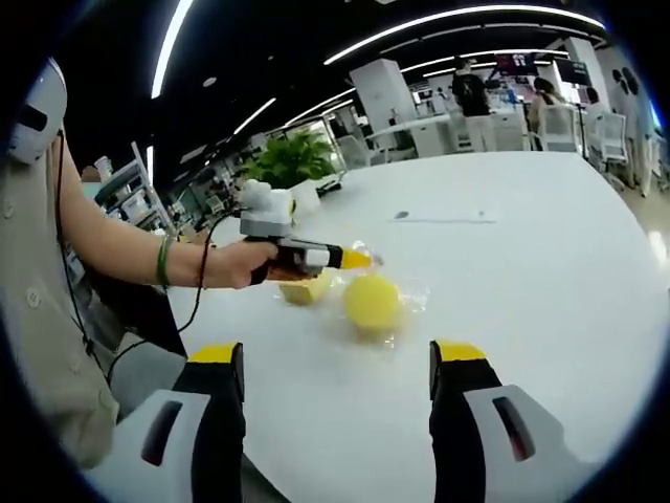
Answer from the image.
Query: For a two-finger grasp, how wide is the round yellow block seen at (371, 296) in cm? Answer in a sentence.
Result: The span of the round yellow block seen at (371, 296) from edge to edge is 8.1cm.
